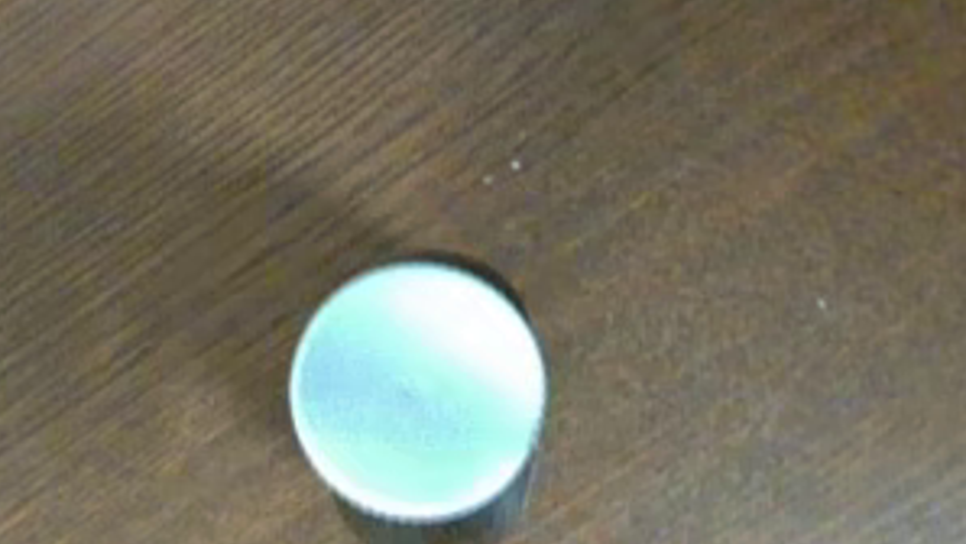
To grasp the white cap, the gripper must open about 2.9 centimetres.
